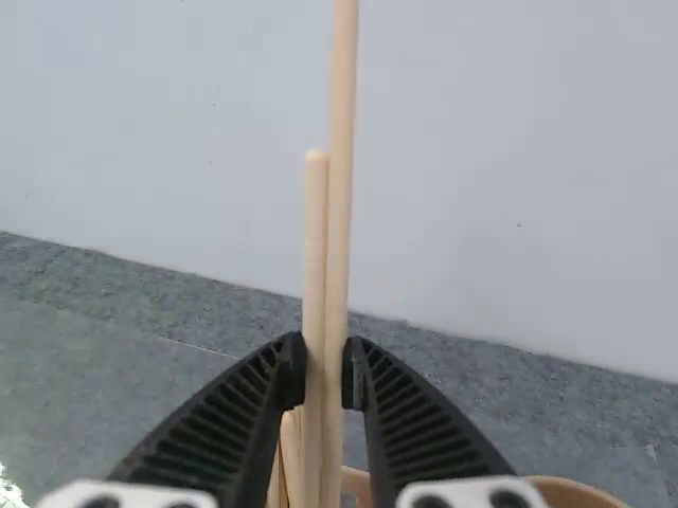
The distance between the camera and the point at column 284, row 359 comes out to 11 centimeters.
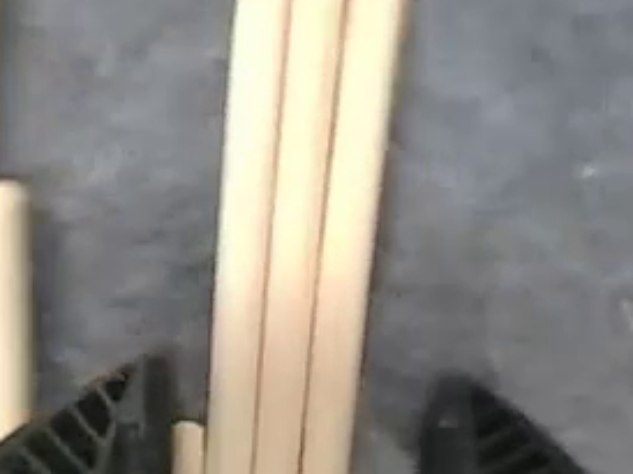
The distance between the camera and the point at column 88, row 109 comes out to 10 centimeters.
